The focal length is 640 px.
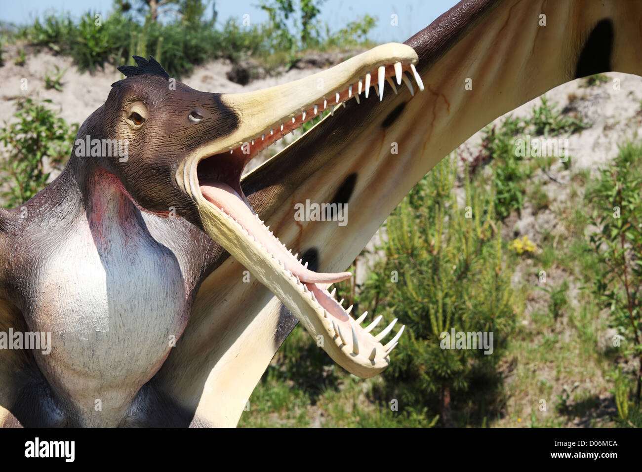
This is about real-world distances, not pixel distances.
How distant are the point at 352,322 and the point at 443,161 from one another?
8.71 ft

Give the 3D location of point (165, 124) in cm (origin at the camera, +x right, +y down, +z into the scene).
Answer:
(-38, -27, 154)

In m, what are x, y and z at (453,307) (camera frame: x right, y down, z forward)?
(0.77, 0.42, 3.71)

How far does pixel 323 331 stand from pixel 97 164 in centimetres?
74

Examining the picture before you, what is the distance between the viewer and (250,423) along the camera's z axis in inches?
151

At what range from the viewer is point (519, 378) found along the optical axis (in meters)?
4.03

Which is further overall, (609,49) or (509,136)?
(509,136)

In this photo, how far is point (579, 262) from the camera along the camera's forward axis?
14.6 ft

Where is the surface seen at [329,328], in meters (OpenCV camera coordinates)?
(0.02, 0.20, 1.39)

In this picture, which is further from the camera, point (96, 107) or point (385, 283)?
point (96, 107)

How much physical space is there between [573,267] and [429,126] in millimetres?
2832

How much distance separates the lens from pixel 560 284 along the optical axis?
444 cm

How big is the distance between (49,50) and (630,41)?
513cm

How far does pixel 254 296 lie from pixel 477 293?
2.14 m

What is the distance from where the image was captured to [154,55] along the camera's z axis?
18.2 feet

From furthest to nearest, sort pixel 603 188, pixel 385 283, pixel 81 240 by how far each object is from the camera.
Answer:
pixel 385 283, pixel 603 188, pixel 81 240

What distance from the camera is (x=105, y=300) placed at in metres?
1.60

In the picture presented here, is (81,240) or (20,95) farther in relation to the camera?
(20,95)

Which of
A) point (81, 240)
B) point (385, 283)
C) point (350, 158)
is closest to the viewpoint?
point (81, 240)

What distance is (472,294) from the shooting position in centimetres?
383

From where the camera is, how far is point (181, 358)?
80.0 inches

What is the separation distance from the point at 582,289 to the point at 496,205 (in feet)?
3.75

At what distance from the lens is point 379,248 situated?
4258mm
